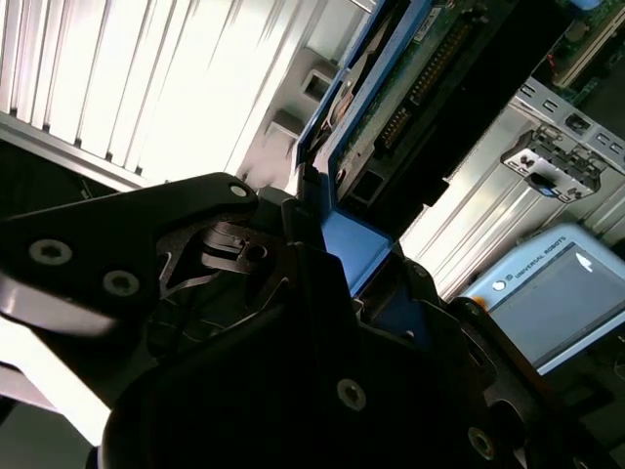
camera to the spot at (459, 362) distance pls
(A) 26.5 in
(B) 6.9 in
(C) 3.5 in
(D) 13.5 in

(C)

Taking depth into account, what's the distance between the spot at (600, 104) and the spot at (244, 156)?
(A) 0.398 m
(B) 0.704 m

(A)

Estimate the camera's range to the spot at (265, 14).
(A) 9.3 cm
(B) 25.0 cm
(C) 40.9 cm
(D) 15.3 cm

(C)

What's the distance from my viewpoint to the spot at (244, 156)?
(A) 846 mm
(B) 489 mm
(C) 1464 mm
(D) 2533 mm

(B)

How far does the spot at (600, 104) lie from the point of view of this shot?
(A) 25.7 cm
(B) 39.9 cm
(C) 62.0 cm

(B)

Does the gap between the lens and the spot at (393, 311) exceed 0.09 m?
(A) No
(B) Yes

(B)

